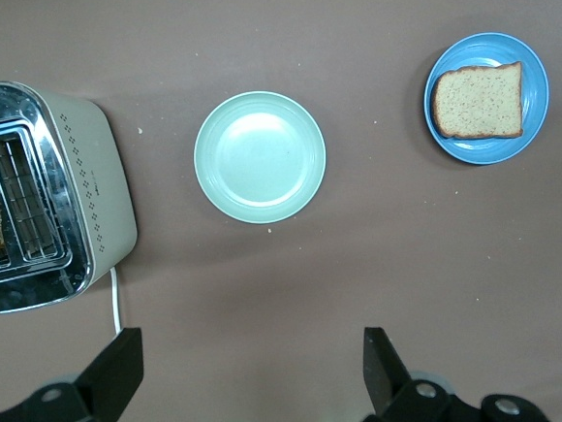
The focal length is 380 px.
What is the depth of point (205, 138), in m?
0.564
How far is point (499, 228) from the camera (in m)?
0.625
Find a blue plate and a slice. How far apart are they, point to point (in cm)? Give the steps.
Blue plate: pixel (486, 48), depth ≈ 57.6 cm
Slice: pixel (476, 99), depth ≈ 56.9 cm
Difference in the image plane ≈ 8.3 cm
Depth difference = 57.6 - 56.9 = 0.7 cm
Distance = √(difference in the image plane² + depth difference²) = √(8.3² + 0.7²) = 8.3 cm
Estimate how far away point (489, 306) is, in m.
0.643
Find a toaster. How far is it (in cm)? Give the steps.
Pixel: (41, 145)
Opposite edges: (50, 92), (50, 304)
Span in the image = 304 - 92 = 212 px
Physical span ≈ 23.9 cm
Depth = focal length · physical span / span in the image = 380 · 23.9 / 212 = 42.8 cm
